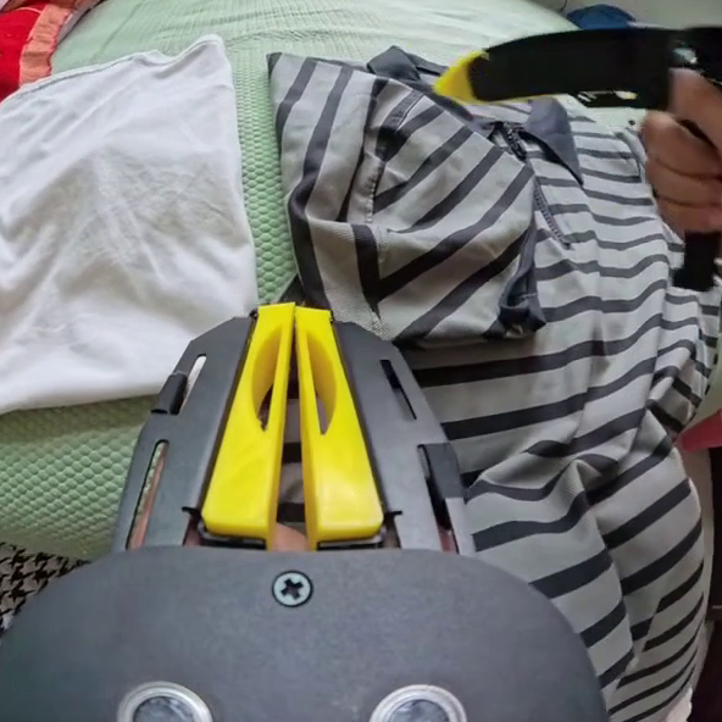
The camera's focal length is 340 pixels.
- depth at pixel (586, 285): 29.1 cm
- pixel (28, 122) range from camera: 19.5 cm
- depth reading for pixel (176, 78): 25.7 cm
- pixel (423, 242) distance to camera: 24.1 cm
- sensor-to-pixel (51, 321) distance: 18.8 cm
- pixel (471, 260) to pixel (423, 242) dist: 4.4 cm
